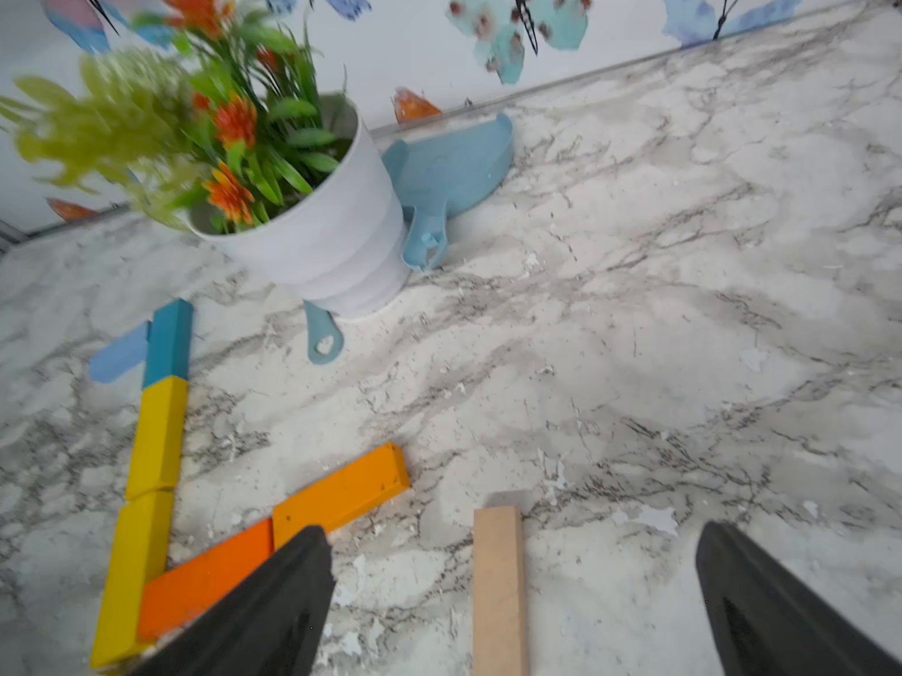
How long is a straight line from the fingertips to the loose wood bar? Measure in centimeters. Answer in JSON.
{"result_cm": 13.0}
How far forward along the gripper's pointing direction does the blue scoop sit relative to the gripper's fingertips? Measure in centimeters. Answer in JSON.
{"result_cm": 35.5}
With depth held fixed, what translation aligns the gripper with the pot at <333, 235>? Measure in centimeters. Answer in JSON. Count right and up as positive.
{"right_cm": -11.1, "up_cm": 2.7}
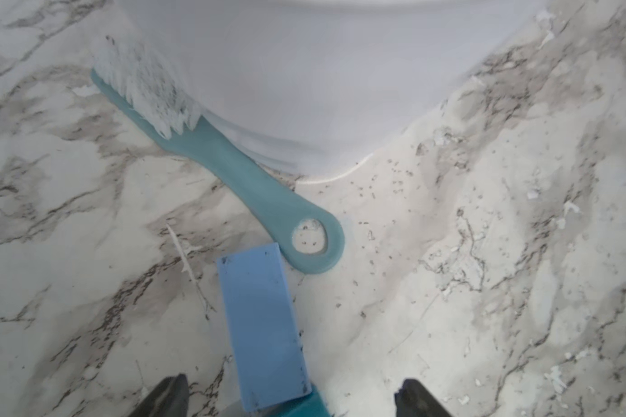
How long is a straight line from the fingertips to the brush at <238, 167>? Measure in centimeters. Answer in JSON.
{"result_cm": 9.8}
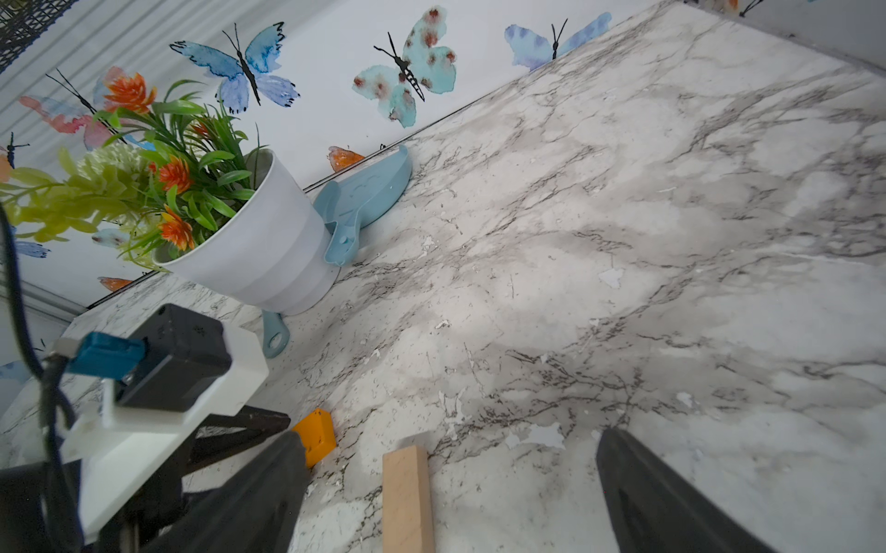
How long is a straight line from the fingertips to the plain wood block? Measure in centimeters. Answer in JSON.
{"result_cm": 10.8}
